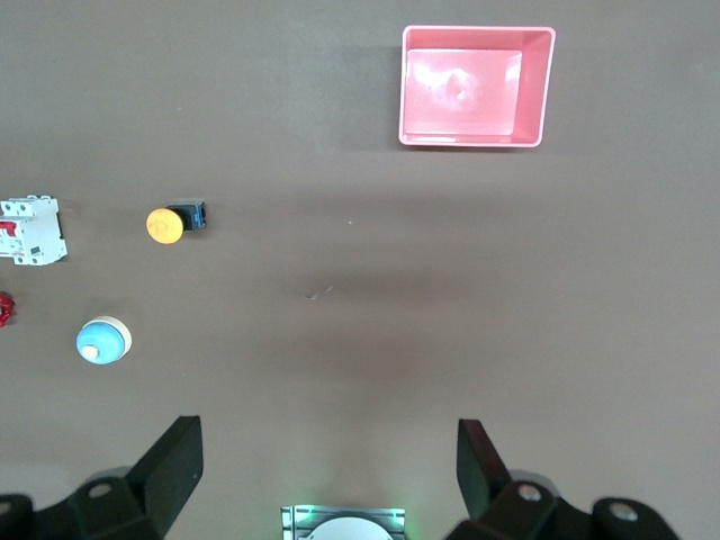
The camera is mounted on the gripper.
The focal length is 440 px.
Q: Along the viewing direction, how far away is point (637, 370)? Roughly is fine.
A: 0.60 m
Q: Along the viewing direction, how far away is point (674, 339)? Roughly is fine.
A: 0.58 m
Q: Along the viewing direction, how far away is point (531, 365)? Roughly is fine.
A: 0.60 m
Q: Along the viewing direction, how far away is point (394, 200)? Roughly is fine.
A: 0.53 m
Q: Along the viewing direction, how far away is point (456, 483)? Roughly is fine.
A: 0.67 m
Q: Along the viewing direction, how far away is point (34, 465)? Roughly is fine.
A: 0.67 m
